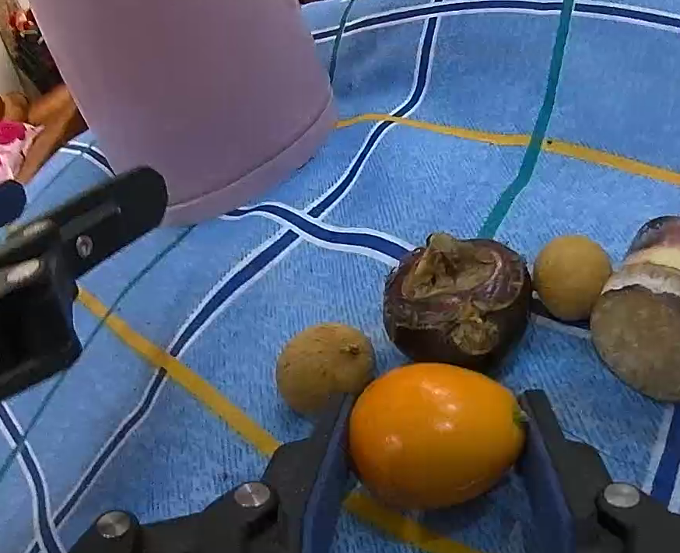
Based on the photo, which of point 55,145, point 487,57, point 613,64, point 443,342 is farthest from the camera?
point 55,145

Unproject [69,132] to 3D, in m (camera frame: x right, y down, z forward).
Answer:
(-1.538, -0.775, 2.266)

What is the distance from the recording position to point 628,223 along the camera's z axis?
146 mm

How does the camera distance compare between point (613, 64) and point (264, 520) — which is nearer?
point (264, 520)

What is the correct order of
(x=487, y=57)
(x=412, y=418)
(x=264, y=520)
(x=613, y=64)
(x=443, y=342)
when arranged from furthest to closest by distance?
(x=487, y=57), (x=613, y=64), (x=443, y=342), (x=412, y=418), (x=264, y=520)

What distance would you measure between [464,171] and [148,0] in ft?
0.513

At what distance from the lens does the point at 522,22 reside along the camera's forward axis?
20.1 centimetres

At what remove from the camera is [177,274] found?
21.0cm

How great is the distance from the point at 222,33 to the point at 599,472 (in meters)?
0.212

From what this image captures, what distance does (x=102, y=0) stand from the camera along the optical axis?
0.162 meters

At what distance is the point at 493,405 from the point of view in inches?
3.89

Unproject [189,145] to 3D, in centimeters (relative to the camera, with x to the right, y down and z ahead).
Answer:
(-7.4, -6.1, 21.5)

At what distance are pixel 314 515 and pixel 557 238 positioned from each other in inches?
3.98

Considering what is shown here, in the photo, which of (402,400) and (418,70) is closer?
(402,400)

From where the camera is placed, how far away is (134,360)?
6.97 inches

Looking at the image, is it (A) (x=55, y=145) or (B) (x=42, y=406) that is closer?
(B) (x=42, y=406)

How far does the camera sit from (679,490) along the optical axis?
87mm

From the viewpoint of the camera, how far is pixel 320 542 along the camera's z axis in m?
0.078

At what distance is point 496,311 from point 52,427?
0.186 meters

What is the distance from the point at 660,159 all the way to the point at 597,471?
0.463 ft

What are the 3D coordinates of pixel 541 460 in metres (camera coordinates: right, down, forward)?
(0.040, 0.038, 0.085)

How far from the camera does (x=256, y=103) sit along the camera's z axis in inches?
8.47

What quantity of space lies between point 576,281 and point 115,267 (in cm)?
22.1
